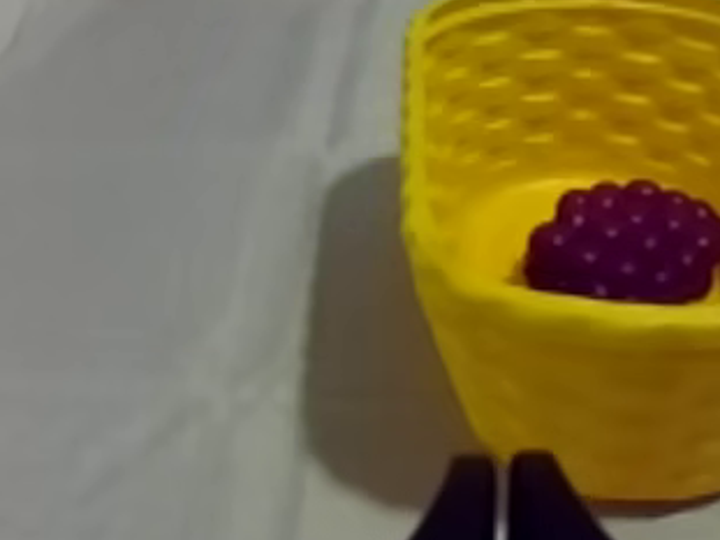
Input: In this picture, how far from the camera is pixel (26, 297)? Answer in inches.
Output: 16.9 inches
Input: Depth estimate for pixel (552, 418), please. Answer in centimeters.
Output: 27.7 centimeters
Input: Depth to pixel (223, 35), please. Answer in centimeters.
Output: 62.1 centimeters
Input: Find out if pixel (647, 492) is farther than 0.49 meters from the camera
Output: no
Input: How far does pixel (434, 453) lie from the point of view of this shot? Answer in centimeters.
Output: 34.3 centimeters
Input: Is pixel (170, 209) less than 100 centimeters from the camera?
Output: yes
